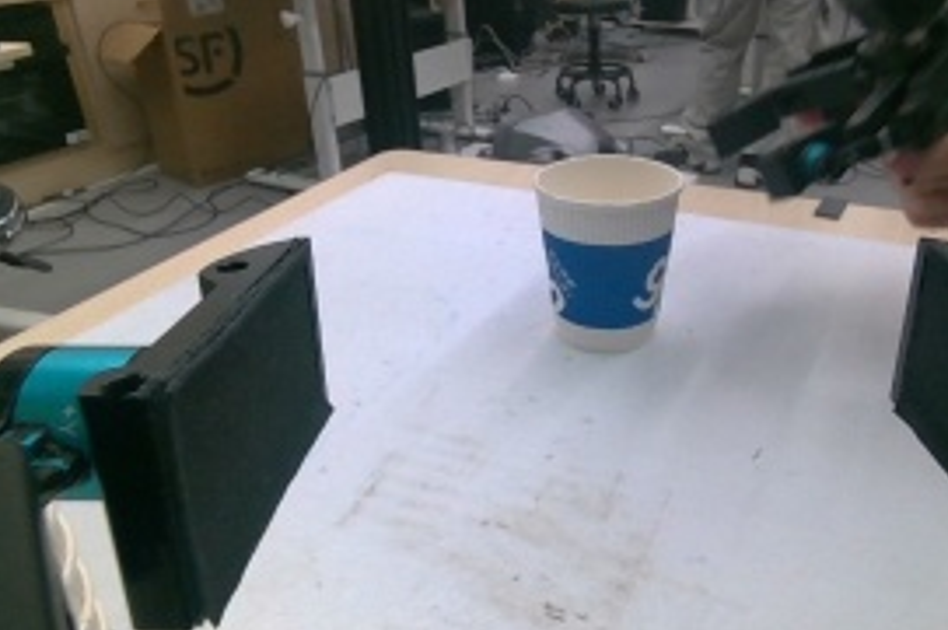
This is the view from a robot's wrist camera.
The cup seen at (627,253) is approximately 66 millimetres in width.
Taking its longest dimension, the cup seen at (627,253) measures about 109 millimetres.
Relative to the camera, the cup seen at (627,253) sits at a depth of 388 millimetres.
